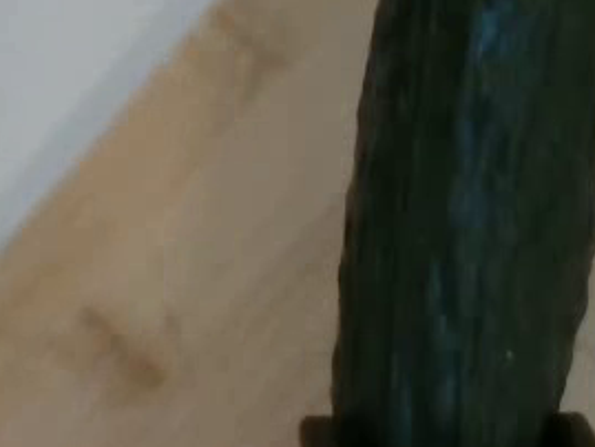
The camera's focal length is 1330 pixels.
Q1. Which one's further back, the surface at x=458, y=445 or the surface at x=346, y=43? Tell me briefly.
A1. I'd go with the surface at x=346, y=43.

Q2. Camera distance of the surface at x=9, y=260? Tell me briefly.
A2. Somewhere near 11 inches.

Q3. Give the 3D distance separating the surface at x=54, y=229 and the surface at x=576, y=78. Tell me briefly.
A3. About 6 inches.

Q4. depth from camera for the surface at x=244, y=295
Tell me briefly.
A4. Looks like 11 inches.

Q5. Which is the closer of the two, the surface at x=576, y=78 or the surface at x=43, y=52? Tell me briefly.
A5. The surface at x=576, y=78 is nearer.

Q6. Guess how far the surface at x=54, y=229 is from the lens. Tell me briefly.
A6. Roughly 11 inches.

